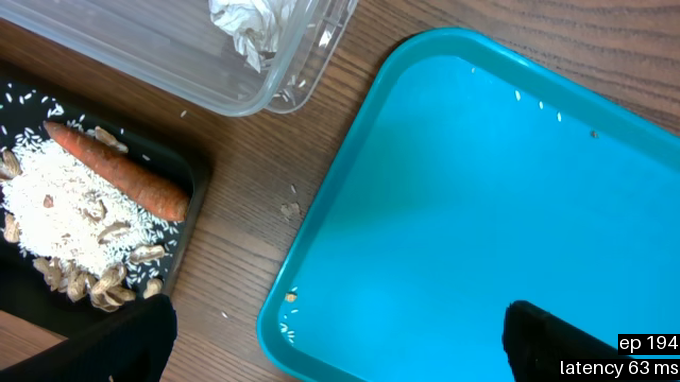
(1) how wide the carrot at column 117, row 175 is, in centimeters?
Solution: 2.4 cm
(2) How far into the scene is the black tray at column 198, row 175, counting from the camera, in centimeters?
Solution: 26.0 cm
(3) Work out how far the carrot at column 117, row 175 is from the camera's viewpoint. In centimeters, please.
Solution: 25.4 cm
